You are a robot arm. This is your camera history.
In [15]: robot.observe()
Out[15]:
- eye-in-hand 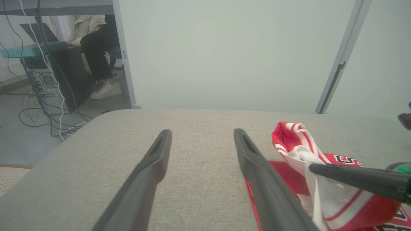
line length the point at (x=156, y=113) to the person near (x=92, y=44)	154.7 cm
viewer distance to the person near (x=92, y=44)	146.6 cm
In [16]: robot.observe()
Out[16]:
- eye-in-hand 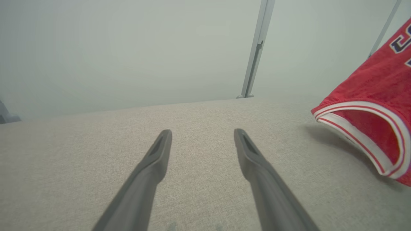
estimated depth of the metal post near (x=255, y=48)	73.2 cm
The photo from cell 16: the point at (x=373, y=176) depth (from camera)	25.0 cm
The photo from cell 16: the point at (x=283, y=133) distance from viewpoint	31.5 cm
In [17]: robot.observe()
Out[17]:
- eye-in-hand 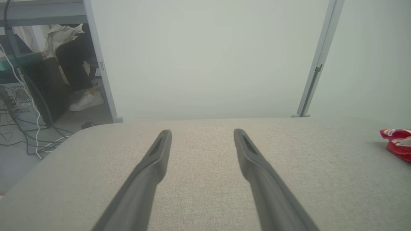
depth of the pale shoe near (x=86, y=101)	152.8 cm
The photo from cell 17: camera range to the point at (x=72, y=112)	143.7 cm
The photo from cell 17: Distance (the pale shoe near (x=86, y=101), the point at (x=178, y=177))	171.3 cm
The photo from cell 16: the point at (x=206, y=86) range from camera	74.1 cm
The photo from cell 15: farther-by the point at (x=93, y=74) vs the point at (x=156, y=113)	107.5 cm
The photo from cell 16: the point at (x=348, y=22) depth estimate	80.3 cm
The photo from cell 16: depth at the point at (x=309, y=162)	25.2 cm
